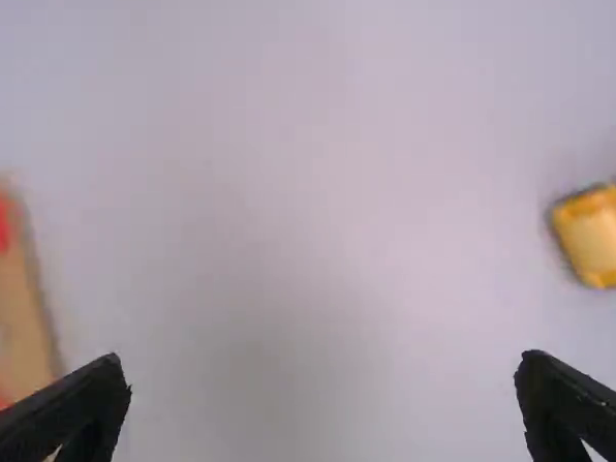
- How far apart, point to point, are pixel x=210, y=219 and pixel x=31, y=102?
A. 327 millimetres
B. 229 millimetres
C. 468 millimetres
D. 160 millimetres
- D
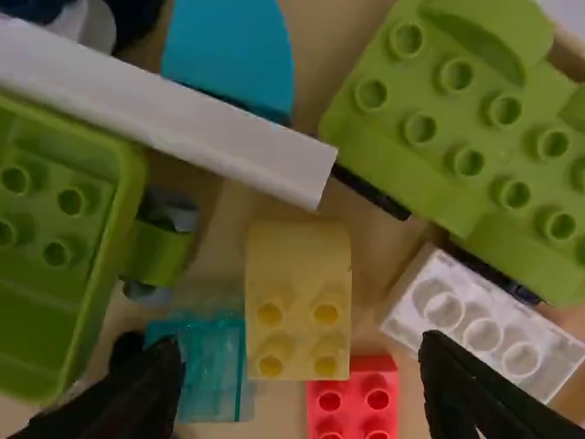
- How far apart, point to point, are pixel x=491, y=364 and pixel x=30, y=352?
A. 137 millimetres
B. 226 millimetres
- A
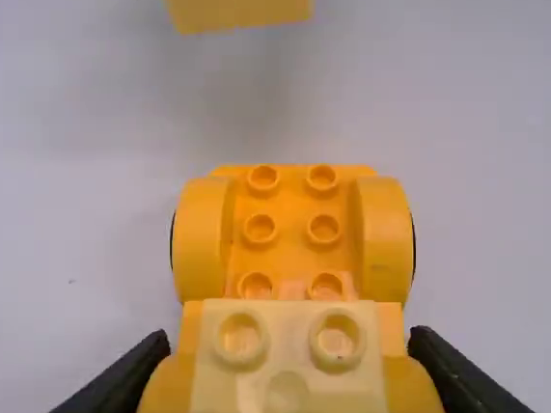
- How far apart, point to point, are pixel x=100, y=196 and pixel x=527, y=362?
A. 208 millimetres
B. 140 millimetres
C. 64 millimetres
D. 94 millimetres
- B
